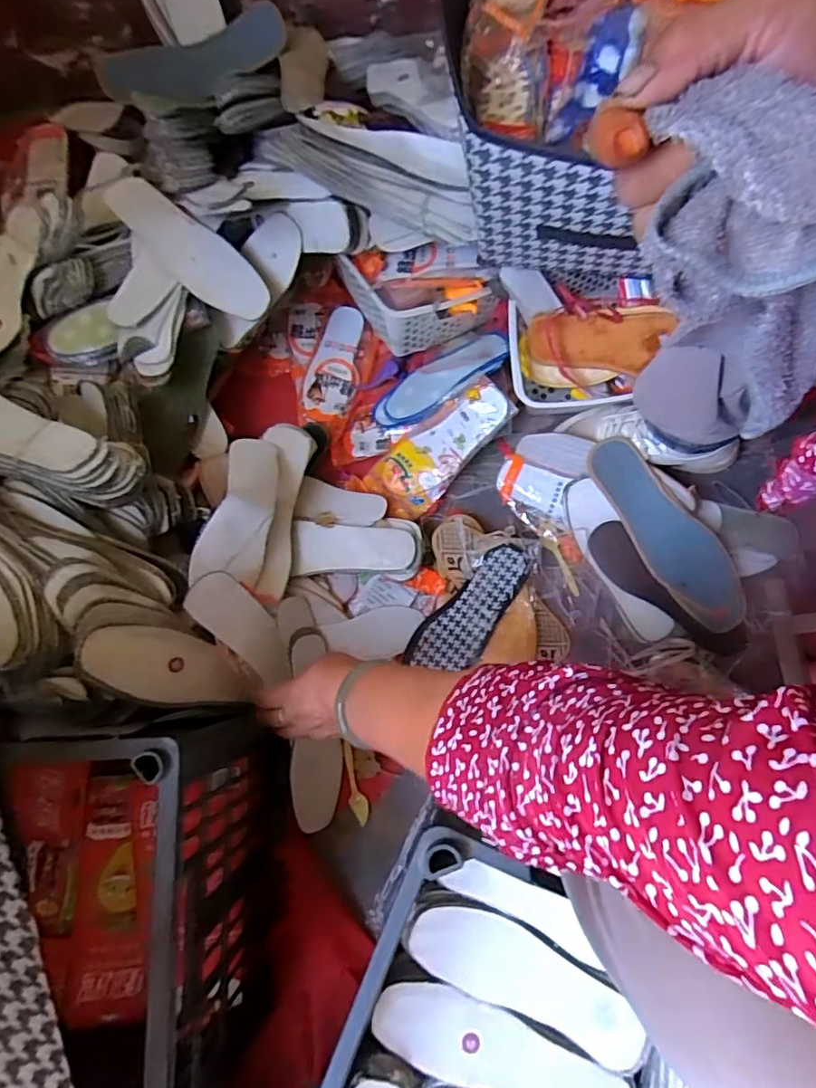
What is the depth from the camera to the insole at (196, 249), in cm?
63.4
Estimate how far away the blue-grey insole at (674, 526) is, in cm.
67.4
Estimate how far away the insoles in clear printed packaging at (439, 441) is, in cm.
70.4
